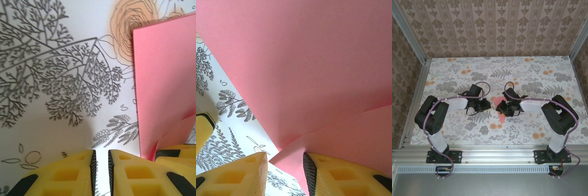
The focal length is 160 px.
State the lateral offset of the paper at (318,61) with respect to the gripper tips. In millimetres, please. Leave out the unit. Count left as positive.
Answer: -12
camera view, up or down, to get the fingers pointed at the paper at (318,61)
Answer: up
